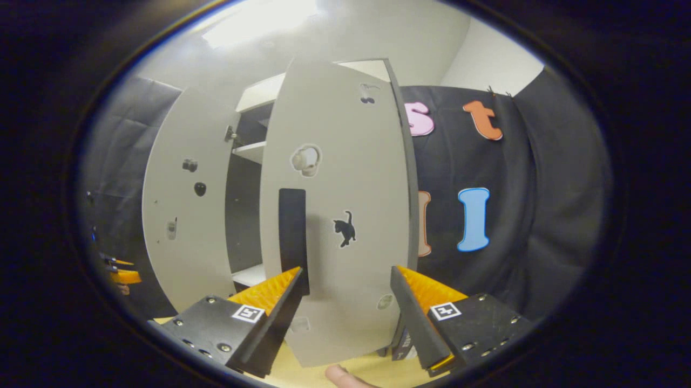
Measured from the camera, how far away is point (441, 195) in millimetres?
673

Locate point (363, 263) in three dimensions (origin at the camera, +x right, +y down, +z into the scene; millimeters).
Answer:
(29, 129, 280)

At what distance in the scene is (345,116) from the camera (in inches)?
11.18

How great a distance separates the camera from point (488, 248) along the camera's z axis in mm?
587

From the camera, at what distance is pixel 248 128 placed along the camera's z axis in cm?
52.0

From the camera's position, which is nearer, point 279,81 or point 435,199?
point 279,81

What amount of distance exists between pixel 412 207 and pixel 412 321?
280 mm

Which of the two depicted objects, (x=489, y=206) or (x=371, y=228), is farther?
(x=489, y=206)

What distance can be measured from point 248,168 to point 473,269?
110.9cm

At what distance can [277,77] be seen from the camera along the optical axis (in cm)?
45.0

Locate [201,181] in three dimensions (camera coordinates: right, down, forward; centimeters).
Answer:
(-38.4, -4.9, 34.0)

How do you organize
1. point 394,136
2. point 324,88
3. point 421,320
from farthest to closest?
point 394,136, point 324,88, point 421,320

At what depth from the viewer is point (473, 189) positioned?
627 millimetres

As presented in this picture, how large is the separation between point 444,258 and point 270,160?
79.8 centimetres

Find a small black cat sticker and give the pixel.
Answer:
(344, 228)

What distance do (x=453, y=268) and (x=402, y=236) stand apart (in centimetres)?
58.7

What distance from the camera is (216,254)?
36.9 cm

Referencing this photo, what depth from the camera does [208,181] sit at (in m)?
0.366
